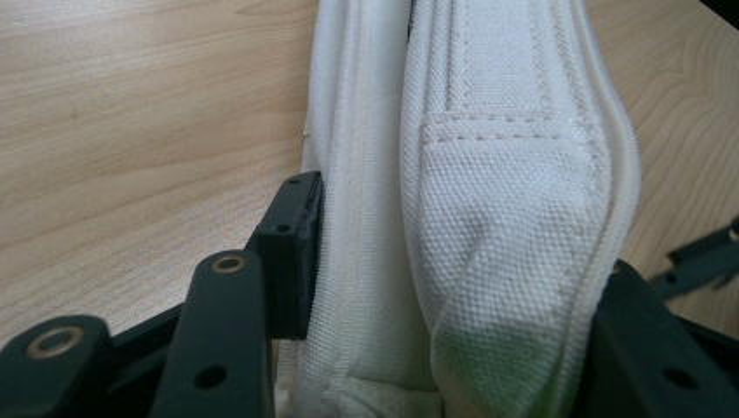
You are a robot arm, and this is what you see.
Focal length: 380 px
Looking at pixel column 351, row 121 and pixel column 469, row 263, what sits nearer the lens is pixel column 469, row 263.
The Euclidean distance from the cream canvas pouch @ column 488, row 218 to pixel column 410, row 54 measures 0.046 m.
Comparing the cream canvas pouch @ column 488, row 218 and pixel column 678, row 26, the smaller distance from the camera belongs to the cream canvas pouch @ column 488, row 218.
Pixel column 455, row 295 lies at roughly 0.070 m from the camera.
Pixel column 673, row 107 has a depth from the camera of 0.261 m.
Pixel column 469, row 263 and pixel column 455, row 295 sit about 0.006 m from each other.
